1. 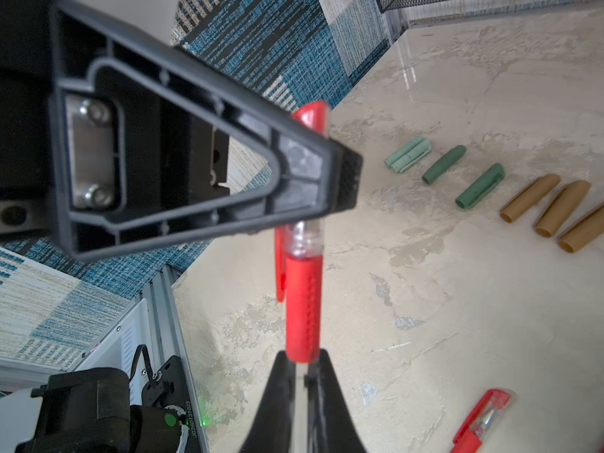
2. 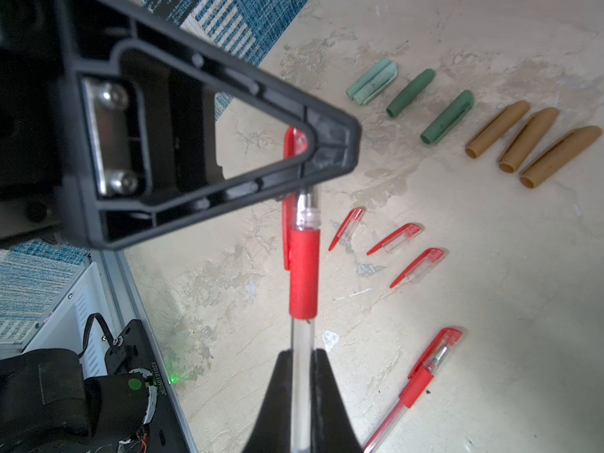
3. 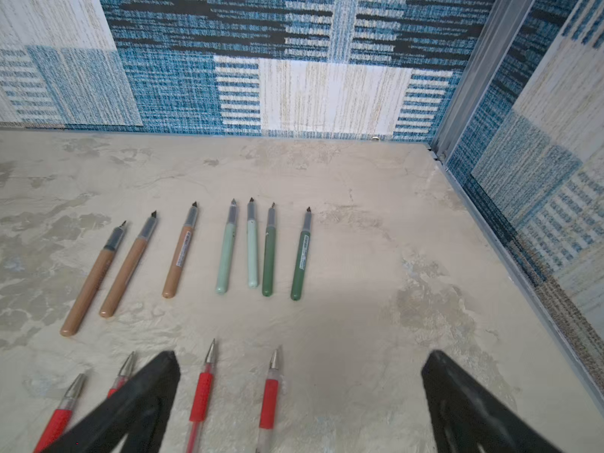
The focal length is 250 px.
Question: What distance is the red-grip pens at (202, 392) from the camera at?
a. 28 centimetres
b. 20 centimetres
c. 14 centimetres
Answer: b.

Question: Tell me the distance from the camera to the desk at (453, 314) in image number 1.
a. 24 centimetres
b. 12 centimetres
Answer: a.

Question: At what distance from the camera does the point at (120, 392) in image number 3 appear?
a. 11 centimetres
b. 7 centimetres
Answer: b.

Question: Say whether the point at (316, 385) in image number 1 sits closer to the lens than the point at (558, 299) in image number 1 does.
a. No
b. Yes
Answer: b.

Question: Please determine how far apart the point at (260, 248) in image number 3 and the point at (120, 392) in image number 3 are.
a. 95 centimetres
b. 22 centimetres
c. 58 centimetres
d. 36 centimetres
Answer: b.

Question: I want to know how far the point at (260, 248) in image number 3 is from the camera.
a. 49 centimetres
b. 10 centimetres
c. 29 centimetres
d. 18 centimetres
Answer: c.

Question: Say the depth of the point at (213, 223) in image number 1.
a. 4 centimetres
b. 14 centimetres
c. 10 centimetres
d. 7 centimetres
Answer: d.

